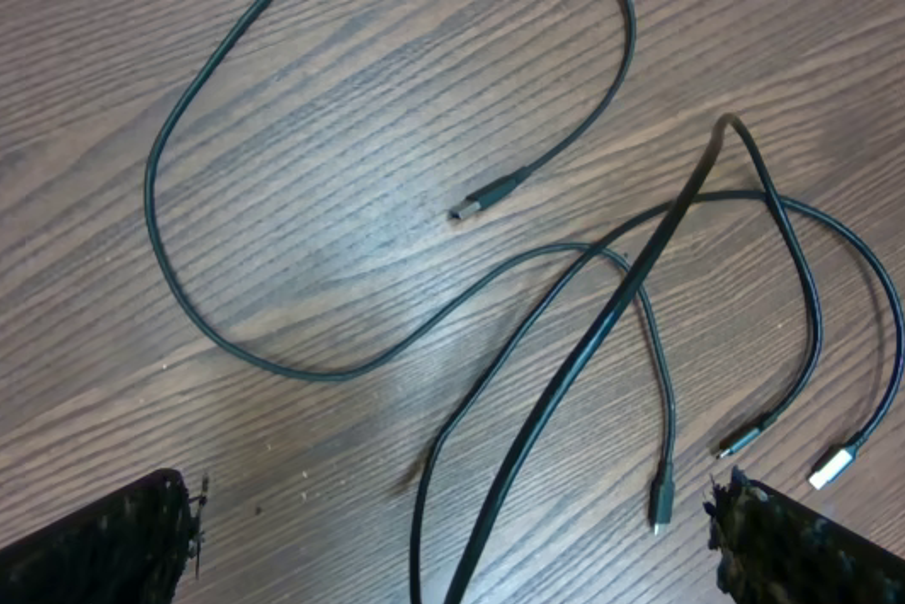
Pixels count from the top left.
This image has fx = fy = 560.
1. Are my finger tips less than 15 cm off from the small plug at pixel [662, 487]?
No
